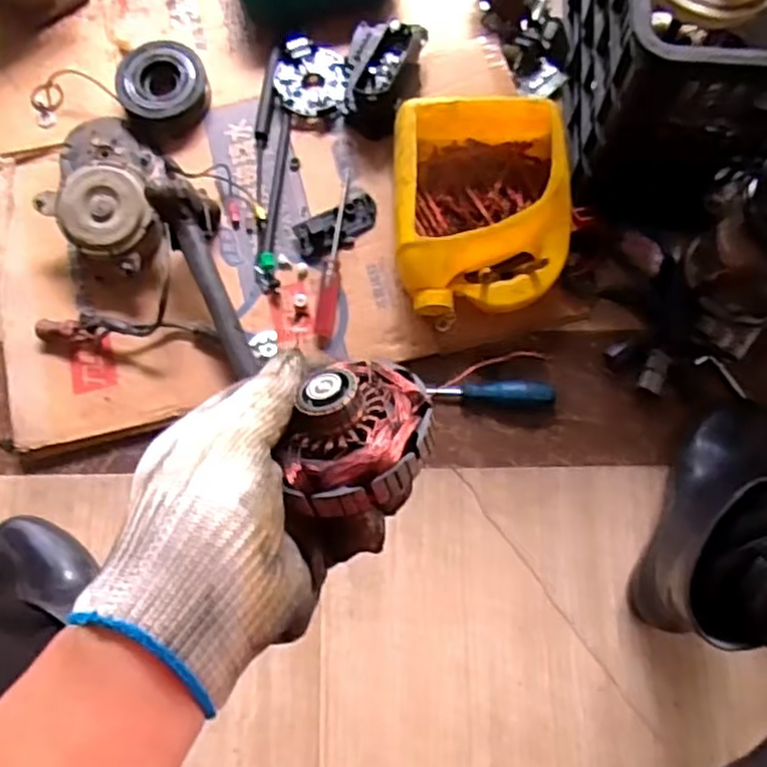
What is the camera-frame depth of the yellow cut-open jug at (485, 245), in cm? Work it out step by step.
Opposite edges: (485, 96), (486, 312)
Physical size across the view ≈ 23.3 cm
Size in the image = √((486 − 485)² + (312 − 96)²) = 216 px
Focal length ≈ 720 px
Depth = focal length × physical size / size in the image = 720 × 23.3 / 216 = 77.7 cm
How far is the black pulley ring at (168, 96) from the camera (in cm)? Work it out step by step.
Opposite edges: (162, 40), (162, 139)
Physical size across the view ≈ 12.1 cm
Size in the image = 139 − 40 = 99 px
Depth = focal length × physical size / size in the image = 720 × 12.1 / 99 = 88.0 cm
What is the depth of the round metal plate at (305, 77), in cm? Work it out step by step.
Opposite edges: (307, 36), (307, 118)
Physical size across the view ≈ 9.9 cm
Size in the image = 118 − 36 = 82 px
Depth = focal length × physical size / size in the image = 720 × 9.9 / 82 = 86.9 cm
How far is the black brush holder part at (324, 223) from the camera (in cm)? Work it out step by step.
Opposite edges: (297, 248), (376, 207)
Physical size across the view ≈ 10.1 cm
Size in the image = √((376 − 297)² + (248 − 207)²) = 89 px
Depth = focal length × physical size / size in the image = 720 × 10.1 / 89 = 81.7 cm
